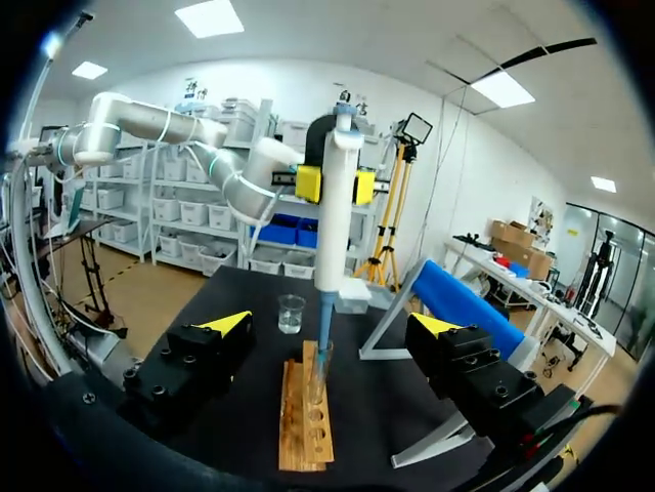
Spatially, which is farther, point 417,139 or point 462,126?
point 462,126

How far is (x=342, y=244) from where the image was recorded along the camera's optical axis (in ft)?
0.545

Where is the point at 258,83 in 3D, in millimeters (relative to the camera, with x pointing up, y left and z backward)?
(1841, 868, -1956)

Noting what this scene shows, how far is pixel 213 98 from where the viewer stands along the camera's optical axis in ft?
6.338

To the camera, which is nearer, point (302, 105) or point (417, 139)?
point (417, 139)

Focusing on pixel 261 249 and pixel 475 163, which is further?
pixel 475 163

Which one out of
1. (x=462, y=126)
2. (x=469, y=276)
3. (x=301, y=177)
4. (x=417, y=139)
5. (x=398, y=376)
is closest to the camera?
(x=301, y=177)

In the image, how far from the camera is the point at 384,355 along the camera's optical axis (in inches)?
18.20

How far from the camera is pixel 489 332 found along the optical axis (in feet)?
0.662

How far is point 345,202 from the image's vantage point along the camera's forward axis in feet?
0.494

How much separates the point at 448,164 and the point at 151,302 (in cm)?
361.1

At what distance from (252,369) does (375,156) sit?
1838 millimetres

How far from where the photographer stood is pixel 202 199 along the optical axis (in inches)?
85.12

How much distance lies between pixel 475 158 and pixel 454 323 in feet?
10.248

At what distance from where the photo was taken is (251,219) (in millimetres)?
394

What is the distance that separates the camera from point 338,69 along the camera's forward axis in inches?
78.23

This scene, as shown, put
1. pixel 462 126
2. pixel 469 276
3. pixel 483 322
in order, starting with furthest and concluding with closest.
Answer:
1. pixel 469 276
2. pixel 462 126
3. pixel 483 322

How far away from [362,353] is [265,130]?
6.092ft

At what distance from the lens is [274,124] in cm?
200.1

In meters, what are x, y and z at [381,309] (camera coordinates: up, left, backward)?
(-0.236, -0.168, -0.697)

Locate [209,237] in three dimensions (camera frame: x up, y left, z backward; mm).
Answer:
(26, 1347, -2105)

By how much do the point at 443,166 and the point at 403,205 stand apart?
79.0cm

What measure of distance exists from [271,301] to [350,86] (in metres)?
2.475
